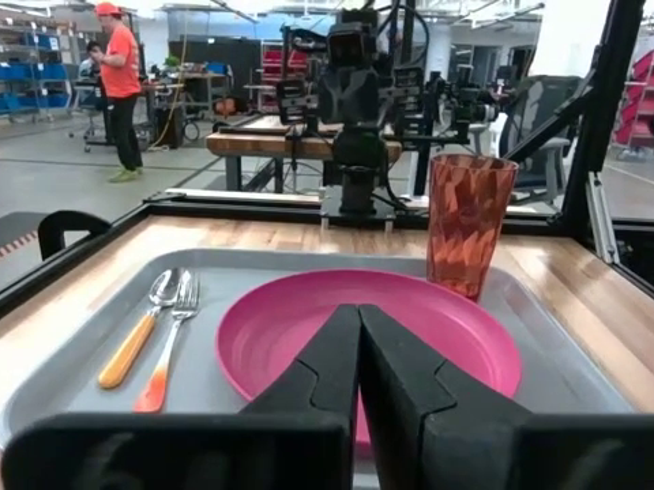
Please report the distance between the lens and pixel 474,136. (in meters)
I'd estimate 1.685 metres.
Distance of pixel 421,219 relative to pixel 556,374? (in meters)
It comes to 0.390 metres.
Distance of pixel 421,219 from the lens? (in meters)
I'd say 0.743 metres.
